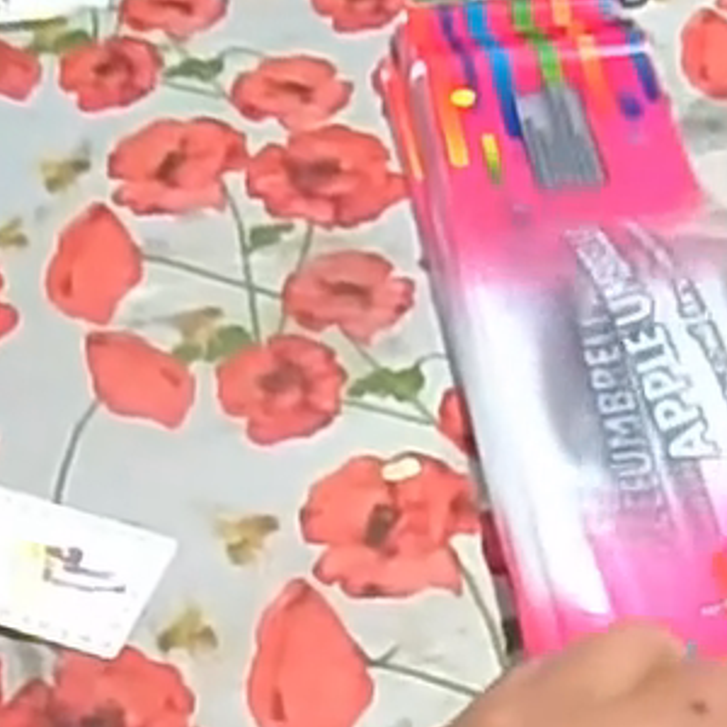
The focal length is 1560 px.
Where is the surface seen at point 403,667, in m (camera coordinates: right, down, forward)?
(0.010, 0.076, 0.383)

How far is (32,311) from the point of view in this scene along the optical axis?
0.487 meters

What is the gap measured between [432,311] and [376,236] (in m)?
0.041

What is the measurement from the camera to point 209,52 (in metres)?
0.577

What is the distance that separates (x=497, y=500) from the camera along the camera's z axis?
40.9cm

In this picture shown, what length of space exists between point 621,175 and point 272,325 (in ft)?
0.391

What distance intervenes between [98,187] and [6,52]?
0.087 metres

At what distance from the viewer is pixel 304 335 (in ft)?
1.552

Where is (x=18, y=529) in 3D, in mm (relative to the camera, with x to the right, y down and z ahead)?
(-93, 45, 422)

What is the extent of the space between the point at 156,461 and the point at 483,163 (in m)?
0.147

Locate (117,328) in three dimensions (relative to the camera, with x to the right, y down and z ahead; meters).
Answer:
(-0.074, -0.010, 0.479)

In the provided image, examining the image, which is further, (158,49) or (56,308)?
(158,49)

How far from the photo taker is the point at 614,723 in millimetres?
246

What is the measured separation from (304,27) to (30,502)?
23.1cm

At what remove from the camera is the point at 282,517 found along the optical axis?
422 millimetres

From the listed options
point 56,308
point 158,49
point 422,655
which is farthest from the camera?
point 158,49

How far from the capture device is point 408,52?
55.4 cm

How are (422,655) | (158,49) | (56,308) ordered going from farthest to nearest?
(158,49) > (56,308) > (422,655)

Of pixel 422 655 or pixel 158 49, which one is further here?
pixel 158 49

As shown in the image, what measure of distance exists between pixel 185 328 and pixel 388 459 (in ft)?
0.271

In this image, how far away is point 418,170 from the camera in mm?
513

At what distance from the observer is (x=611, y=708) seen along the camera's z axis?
0.250 metres
